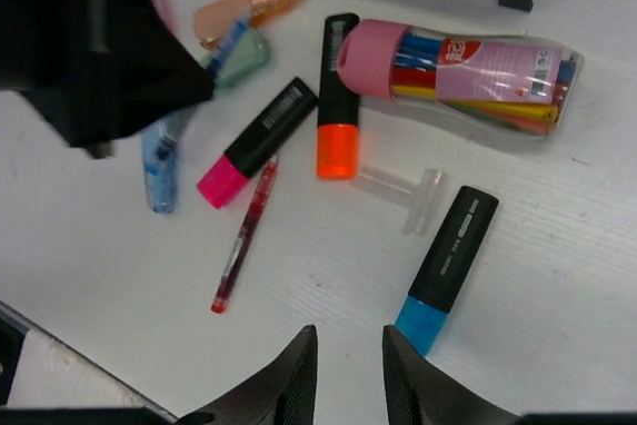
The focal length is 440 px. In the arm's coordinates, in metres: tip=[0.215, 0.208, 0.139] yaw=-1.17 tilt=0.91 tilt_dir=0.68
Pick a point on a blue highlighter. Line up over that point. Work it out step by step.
Blue highlighter: pixel (450, 256)
Spot straight below the gripper: (420, 299)
Error right in the image ≈ 0.017 m
Error up in the image ≈ 0.025 m
Image right, in the arm's axes = (cos(yaw), sin(yaw)) = (cos(-1.17), sin(-1.17)) = (0.390, -0.921)
Image up, in the arm's axes = (-sin(yaw), cos(yaw)) = (0.921, 0.390)
Move = error right × image right + error up × image up = 0.017 × (0.390, -0.921) + 0.025 × (0.921, 0.390) = (0.030, -0.006) m
New position = tip + move = (0.215, 0.208) + (0.030, -0.006) = (0.245, 0.202) m
Length of the move = √(0.030² + (-0.006)²) = 0.031 m
Already lined up (within 0.02 m)? 0.031 ≥ 0.02, so no
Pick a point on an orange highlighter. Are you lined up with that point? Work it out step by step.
Orange highlighter: pixel (337, 150)
Spot straight below the gripper: (420, 299)
Error right in the image ≈ -0.052 m
Error up in the image ≈ 0.093 m
Image right, in the arm's axes = (cos(yaw), sin(yaw)) = (cos(-1.17), sin(-1.17)) = (0.390, -0.921)
Image up, in the arm's axes = (-sin(yaw), cos(yaw)) = (0.921, 0.390)
Move = error right × image right + error up × image up = -0.052 × (0.390, -0.921) + 0.093 × (0.921, 0.390) = (0.065, 0.084) m
New position = tip + move = (0.215, 0.208) + (0.065, 0.084) = (0.280, 0.292) m
Length of the move = √(0.065² + 0.084²) = 0.106 m
Lined up (within 0.02 m)? 0.106 ≥ 0.02, so no
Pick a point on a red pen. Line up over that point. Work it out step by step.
Red pen: pixel (258, 204)
Spot straight below the gripper: (420, 299)
Error right in the image ≈ -0.114 m
Error up in the image ≈ 0.064 m
Image right, in the arm's axes = (cos(yaw), sin(yaw)) = (cos(-1.17), sin(-1.17)) = (0.390, -0.921)
Image up, in the arm's axes = (-sin(yaw), cos(yaw)) = (0.921, 0.390)
Move = error right × image right + error up × image up = -0.114 × (0.390, -0.921) + 0.064 × (0.921, 0.390) = (0.014, 0.130) m
New position = tip + move = (0.215, 0.208) + (0.014, 0.130) = (0.229, 0.338) m
Length of the move = √(0.014² + 0.130²) = 0.131 m
Already lined up (within 0.02 m)? 0.131 ≥ 0.02, so no
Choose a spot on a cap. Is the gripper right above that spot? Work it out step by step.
Cap: pixel (369, 50)
Spot straight below the gripper: (420, 299)
Error right in the image ≈ -0.022 m
Error up in the image ≈ 0.138 m
Image right, in the arm's axes = (cos(yaw), sin(yaw)) = (cos(-1.17), sin(-1.17)) = (0.390, -0.921)
Image up, in the arm's axes = (-sin(yaw), cos(yaw)) = (0.921, 0.390)
Move = error right × image right + error up × image up = -0.022 × (0.390, -0.921) + 0.138 × (0.921, 0.390) = (0.119, 0.074) m
New position = tip + move = (0.215, 0.208) + (0.119, 0.074) = (0.334, 0.282) m
Length of the move = √(0.119² + 0.074²) = 0.140 m
Lined up (within 0.02 m)? 0.140 ≥ 0.02, so no
